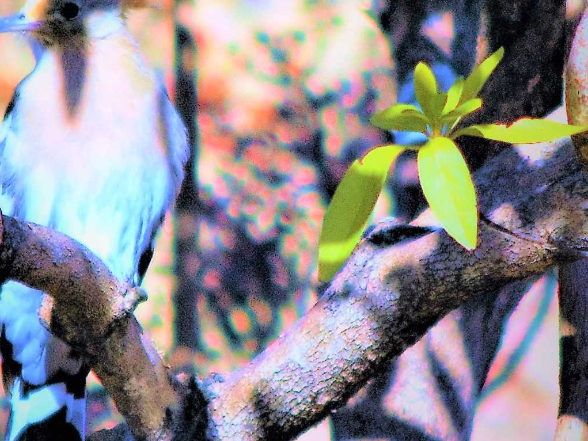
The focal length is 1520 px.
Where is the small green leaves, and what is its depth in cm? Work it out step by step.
Position in the image: (432, 162)
Edge pixels: (318, 247), (502, 56)
Apparent size = sqrt((502 - 318)^2 + (247 - 56)^2) = 265 px
Real size ≈ 9.6 cm
Depth = focal length * real size / apparent size = 1520 * 9.6 / 265 = 55.1 cm
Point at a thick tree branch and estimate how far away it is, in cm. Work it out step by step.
Position in the image: (406, 298)
Edge pixels: (218, 436), (583, 171)
Apparent size = sqrt((583 - 218)^2 + (436 - 171)^2) = 451 px
Real size ≈ 18.1 cm
Depth = focal length * real size / apparent size = 1520 * 18.1 / 451 = 61.0 cm
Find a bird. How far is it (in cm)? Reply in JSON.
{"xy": [75, 186], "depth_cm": 76.5}
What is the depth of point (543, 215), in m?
0.566
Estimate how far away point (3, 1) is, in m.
0.955
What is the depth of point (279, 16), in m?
0.964
